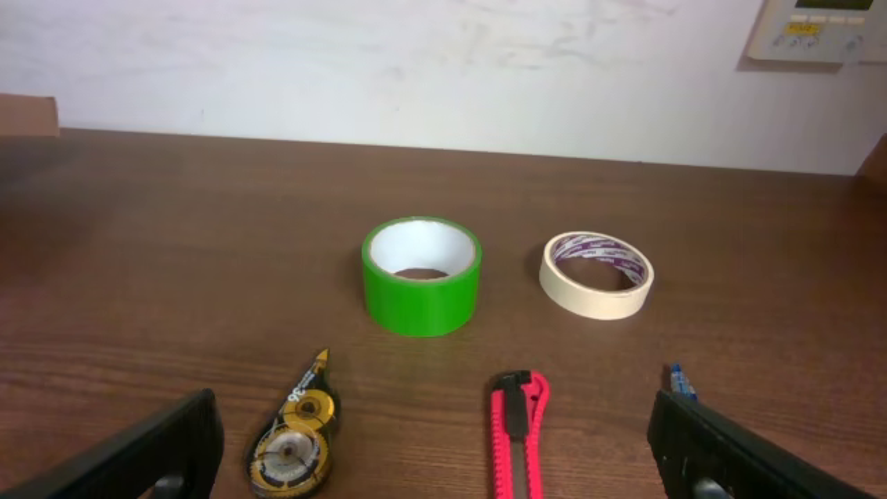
Input: In image terms, which way, left or right, should the gripper shift to go from the cream tape roll at (599, 304) over to the green tape roll at (420, 307)?
(1) right (2) left
Output: 2
Input: Taking x to grow rightward, would the offset dx = x_centre - x_object for the cream tape roll at (599, 304) be positive or negative?
(1) negative (2) positive
Output: 1
Input: Sweeping a ruler's edge bottom-to-top across the picture, which object does it meet first, the green tape roll at (420, 307) or the red box cutter?
(1) the red box cutter (2) the green tape roll
Output: 1
